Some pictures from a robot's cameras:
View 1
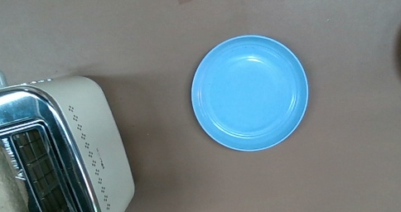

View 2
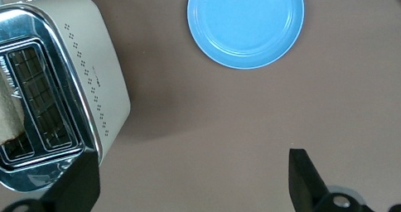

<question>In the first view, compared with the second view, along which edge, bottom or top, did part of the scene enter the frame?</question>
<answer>top</answer>
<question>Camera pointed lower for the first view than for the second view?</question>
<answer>no</answer>
